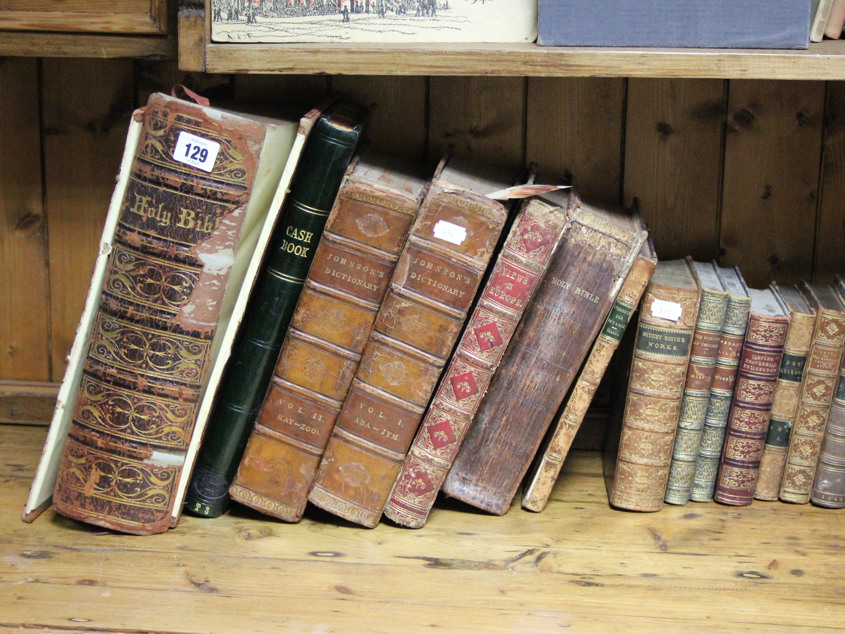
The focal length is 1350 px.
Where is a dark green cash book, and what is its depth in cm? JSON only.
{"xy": [275, 301], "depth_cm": 104.4}
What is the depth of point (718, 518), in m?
1.093
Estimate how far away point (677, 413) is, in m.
1.077
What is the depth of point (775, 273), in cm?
119.4
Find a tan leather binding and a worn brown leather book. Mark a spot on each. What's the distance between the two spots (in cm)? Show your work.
Tan leather binding: at (330, 333), depth ≈ 103.3 cm
Worn brown leather book: at (164, 308), depth ≈ 99.6 cm
Gap across the image ≈ 12.0 cm
Depth gap = 103.3 − 99.6 = 3.7 cm
Straight-line distance = √(gap across the image² + depth gap²) = √(12.0² + 3.7²) = 12.6 cm
